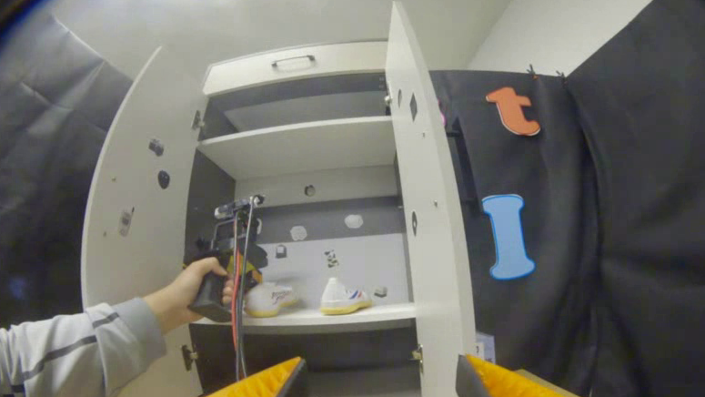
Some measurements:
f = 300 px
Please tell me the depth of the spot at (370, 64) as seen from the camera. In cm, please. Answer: Estimated at 68.5 cm.
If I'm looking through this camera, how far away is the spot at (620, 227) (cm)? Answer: Roughly 70.4 cm.
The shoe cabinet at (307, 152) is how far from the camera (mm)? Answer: I'd say 773 mm.
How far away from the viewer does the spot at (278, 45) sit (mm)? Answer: Somewhere near 1988 mm.
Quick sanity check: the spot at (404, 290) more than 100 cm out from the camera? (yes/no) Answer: no
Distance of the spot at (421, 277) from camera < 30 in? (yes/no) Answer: yes
